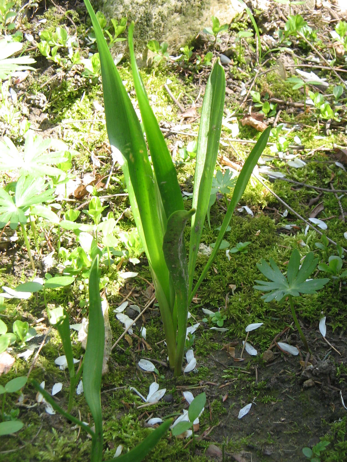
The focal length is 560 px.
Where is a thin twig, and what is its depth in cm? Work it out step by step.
Position in the image: (133, 322)
Opposite edges: (111, 350), (155, 295)
Apparent size = √((155 - 111)² + (350 - 295)²) = 70 px
True size ≈ 6.0 cm
Distance = focal length · true size / apparent size = 560 · 6.0 / 70 = 48.0 cm
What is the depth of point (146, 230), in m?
0.380
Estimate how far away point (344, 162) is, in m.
0.596
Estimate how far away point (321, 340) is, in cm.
44.2
